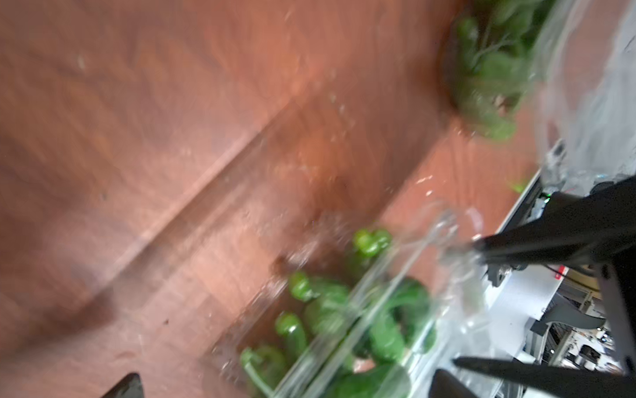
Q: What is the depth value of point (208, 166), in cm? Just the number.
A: 10.7
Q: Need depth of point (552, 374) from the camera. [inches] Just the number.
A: 5.2
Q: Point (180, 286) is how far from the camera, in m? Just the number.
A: 0.113
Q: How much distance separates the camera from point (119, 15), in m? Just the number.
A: 0.078
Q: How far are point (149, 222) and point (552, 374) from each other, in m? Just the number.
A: 0.172
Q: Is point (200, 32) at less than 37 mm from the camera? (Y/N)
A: N.
